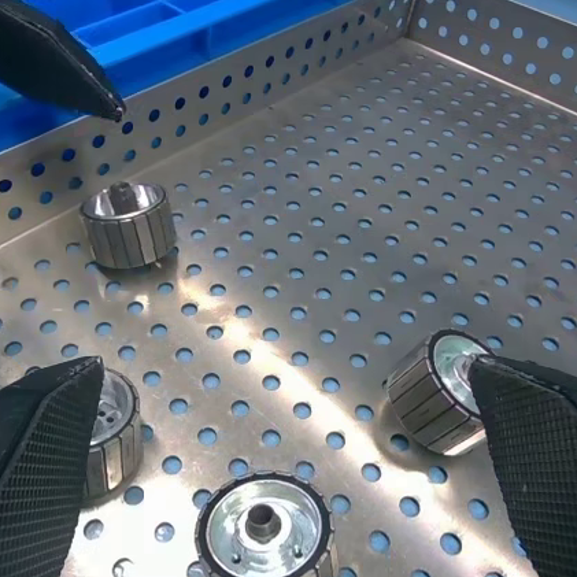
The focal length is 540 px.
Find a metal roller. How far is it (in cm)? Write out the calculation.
Pixel: (263, 531)
Endpoints: (204, 570), (333, 538)
Size in the image = sqrt((333 - 204)^2 + (570 - 538)^2) = 133 px
True size: about 3.4 cm
Depth = focal length * true size / size in the image = 540 * 3.4 / 133 = 13.8 cm
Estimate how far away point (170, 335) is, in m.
0.220
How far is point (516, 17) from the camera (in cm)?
32.1
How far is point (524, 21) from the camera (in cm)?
31.8
